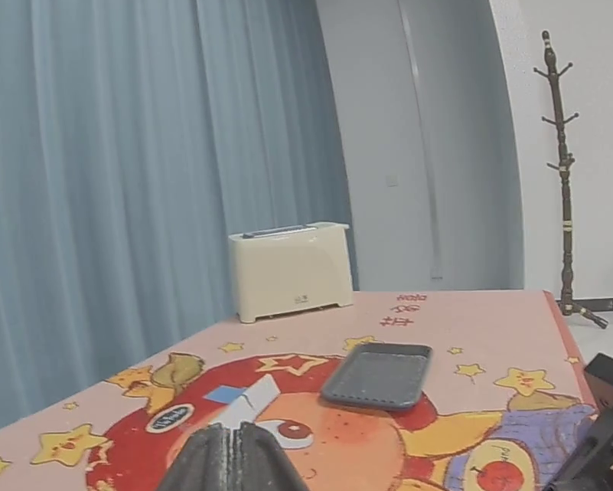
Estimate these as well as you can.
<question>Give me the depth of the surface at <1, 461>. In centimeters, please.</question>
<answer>Close to 29.9 cm.</answer>
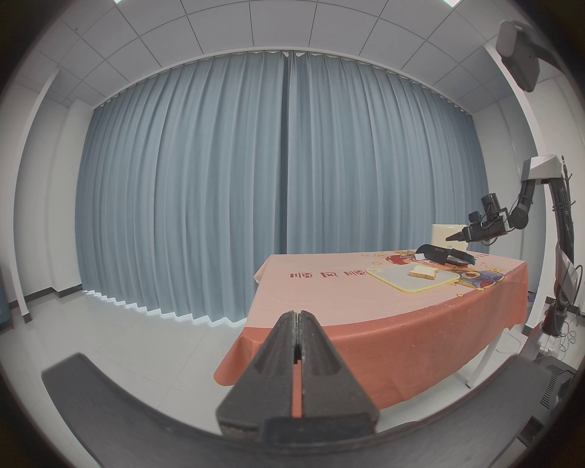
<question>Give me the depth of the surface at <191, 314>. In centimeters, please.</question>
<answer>Close to 132.1 cm.</answer>
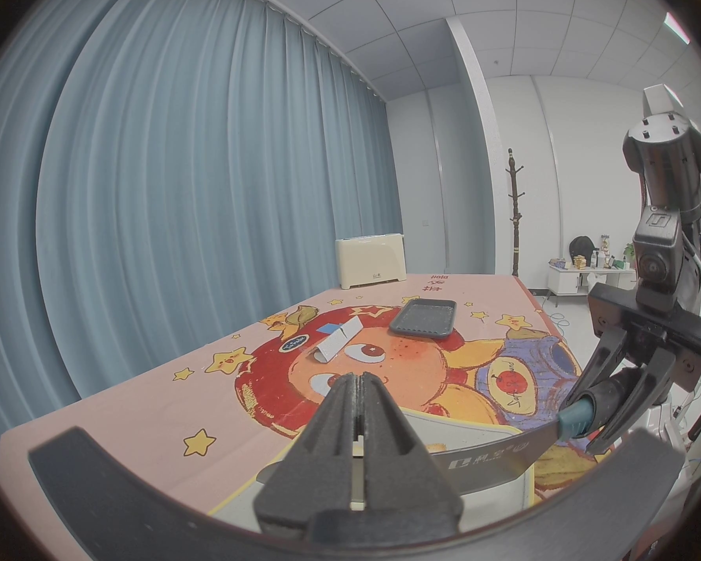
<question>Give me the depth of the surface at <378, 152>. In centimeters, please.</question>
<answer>Close to 217.1 cm.</answer>
